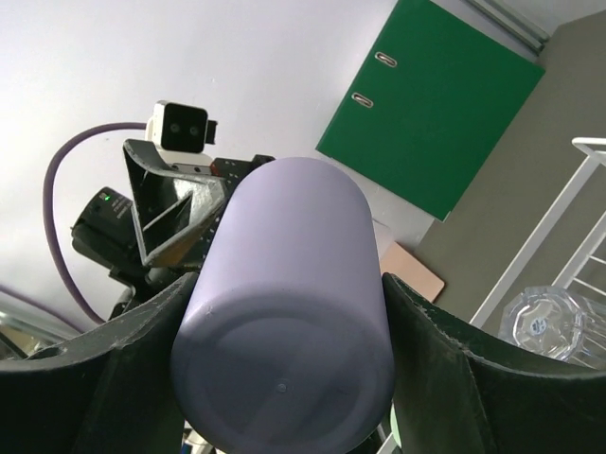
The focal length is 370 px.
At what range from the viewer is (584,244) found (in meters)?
0.362

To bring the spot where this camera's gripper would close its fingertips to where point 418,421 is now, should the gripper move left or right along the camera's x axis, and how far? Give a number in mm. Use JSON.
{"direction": "right", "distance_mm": 33}

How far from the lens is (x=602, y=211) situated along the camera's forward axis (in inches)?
16.63

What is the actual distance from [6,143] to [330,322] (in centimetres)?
87.8

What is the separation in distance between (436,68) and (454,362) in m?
0.686

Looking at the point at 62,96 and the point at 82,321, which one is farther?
the point at 82,321

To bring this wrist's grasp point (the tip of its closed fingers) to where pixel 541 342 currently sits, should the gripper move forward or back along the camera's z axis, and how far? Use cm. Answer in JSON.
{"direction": "forward", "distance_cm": 12.4}

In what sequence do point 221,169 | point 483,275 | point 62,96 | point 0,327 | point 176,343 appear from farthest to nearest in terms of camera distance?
point 0,327 → point 62,96 → point 483,275 → point 221,169 → point 176,343

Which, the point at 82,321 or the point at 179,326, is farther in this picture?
the point at 82,321

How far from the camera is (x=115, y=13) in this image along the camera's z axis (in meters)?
0.668

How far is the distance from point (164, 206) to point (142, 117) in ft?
1.806

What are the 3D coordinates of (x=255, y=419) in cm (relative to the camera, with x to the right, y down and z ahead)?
(-1.3, 5.3, 10.4)

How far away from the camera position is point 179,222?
241mm

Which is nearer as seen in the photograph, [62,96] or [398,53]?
[398,53]

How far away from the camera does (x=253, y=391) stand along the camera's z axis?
100mm

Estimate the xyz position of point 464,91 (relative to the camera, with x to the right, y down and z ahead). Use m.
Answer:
(0.287, -0.247, 0.655)

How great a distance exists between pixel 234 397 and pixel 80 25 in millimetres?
807

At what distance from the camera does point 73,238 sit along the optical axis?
0.340 meters

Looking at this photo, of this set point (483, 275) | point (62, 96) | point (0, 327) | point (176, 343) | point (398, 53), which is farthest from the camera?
point (0, 327)

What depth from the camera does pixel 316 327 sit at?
0.096 metres

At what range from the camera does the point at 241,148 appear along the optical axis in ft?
2.466

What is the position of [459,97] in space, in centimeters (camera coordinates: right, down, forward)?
(28.0, -23.7, 65.8)

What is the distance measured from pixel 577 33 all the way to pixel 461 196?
32.0 centimetres

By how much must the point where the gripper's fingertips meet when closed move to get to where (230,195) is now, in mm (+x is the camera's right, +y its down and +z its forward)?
(-37, -40, 59)

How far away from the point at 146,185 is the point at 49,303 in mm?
743

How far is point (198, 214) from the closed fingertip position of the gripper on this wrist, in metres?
0.098

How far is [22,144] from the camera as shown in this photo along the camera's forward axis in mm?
720
